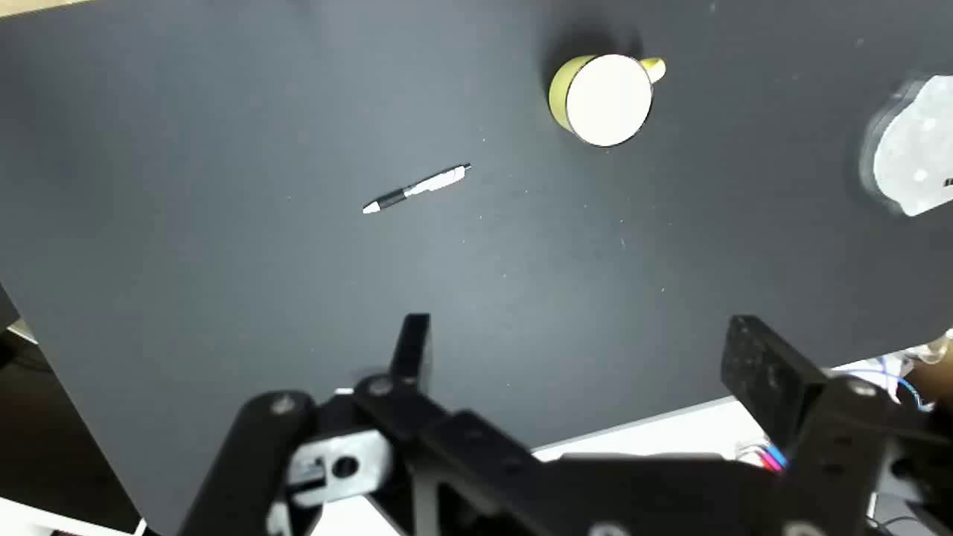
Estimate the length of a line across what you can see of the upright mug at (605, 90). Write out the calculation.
Actual size: about 9.3 cm
Edges: (599, 146), (609, 54)
Size in the image = sqrt((609 - 599)^2 + (146 - 54)^2) = 93 px
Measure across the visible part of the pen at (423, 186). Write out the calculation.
Actual size: about 14.1 cm
Edges: (361, 211), (469, 168)
Size in the image = sqrt((469 - 361)^2 + (211 - 168)^2) = 116 px
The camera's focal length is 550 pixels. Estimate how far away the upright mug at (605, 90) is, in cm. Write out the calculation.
Depth = focal length * actual size / size in the image = 550 * 9.3 / 93 = 55.0 cm
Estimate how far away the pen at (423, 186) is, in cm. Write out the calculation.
Depth = focal length * actual size / size in the image = 550 * 14.1 / 116 = 66.9 cm
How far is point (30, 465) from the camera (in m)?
1.52
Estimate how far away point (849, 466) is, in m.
0.09
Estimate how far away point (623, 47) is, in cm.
64.8
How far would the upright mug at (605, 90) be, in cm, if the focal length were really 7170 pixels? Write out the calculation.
Depth = focal length * actual size / size in the image = 7170 * 9.3 / 93 = 717.0 cm
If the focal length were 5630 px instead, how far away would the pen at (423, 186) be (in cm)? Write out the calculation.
Depth = focal length * actual size / size in the image = 5630 * 14.1 / 116 = 684.3 cm
